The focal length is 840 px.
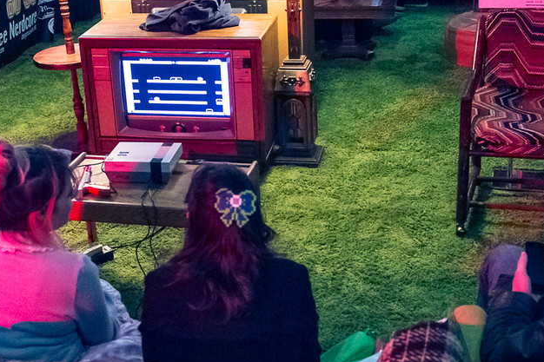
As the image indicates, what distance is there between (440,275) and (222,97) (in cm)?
155

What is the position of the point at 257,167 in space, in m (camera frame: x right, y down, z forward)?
(-0.07, -0.06, 3.91)

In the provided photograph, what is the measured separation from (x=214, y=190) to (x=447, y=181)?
2693 millimetres

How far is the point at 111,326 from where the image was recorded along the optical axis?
2.65 metres

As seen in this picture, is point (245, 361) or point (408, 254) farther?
point (408, 254)

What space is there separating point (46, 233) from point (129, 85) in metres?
2.27

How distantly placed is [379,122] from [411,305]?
2.13 m

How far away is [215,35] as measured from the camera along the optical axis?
444cm

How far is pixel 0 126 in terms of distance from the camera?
5680 millimetres

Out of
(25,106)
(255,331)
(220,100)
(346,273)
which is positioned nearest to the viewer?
(255,331)

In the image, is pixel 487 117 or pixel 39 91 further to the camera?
pixel 39 91

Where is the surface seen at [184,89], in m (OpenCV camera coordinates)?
(-0.48, -0.50, 4.62)

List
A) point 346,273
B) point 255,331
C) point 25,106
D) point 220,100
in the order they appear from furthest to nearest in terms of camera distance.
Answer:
1. point 25,106
2. point 220,100
3. point 346,273
4. point 255,331

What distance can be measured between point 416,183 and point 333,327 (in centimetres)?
146

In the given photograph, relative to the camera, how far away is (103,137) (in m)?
4.81

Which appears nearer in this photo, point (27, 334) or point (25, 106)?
point (27, 334)

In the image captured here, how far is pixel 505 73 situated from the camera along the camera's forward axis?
4.40 metres

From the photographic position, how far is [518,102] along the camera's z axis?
4264 mm

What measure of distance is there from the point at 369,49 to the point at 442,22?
1.17m

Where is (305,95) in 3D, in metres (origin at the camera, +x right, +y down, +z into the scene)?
(0.19, -0.49, 4.82)

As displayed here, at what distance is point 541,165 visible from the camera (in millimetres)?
4956

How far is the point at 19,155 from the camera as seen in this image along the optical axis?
2540 millimetres

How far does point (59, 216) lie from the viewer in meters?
2.64
